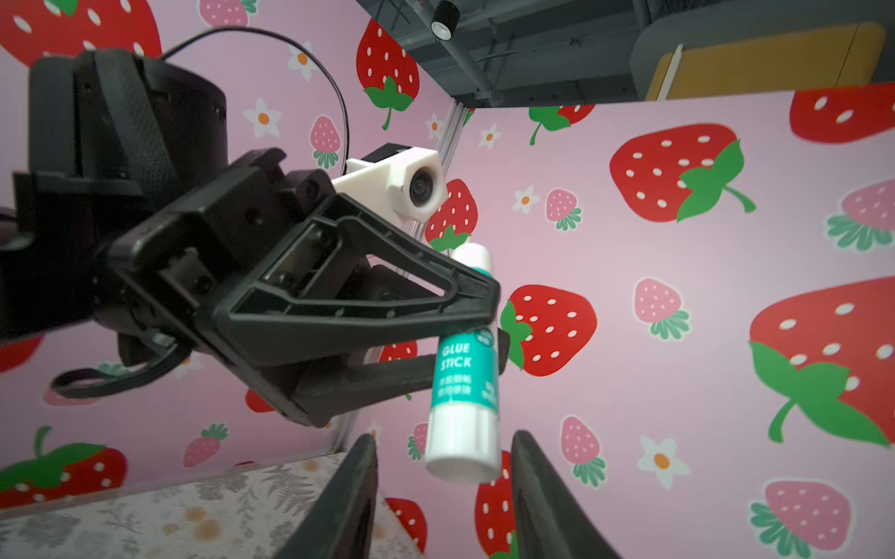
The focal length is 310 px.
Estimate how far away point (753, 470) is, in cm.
39.5
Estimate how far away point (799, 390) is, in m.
0.385
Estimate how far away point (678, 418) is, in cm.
45.3
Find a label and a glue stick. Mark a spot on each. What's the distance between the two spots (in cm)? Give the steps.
Label: at (464, 381), depth ≈ 8.7 cm
Glue stick: at (464, 416), depth ≈ 8.0 cm
Gap in the image plane ≈ 0.6 cm
Depth gap = 8.7 - 8.0 = 0.7 cm
Total distance = sqrt(gap in the image plane^2 + depth gap^2) = sqrt(0.6^2 + 0.7^2) = 0.9 cm
